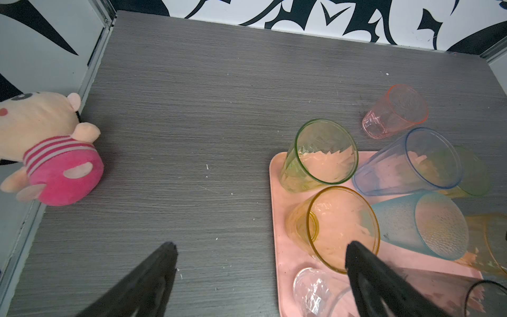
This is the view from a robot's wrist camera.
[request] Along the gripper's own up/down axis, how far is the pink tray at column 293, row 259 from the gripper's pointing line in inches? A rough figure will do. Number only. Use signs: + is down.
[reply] 8
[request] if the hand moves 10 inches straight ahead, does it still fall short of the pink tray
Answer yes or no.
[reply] No.
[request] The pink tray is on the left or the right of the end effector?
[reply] right
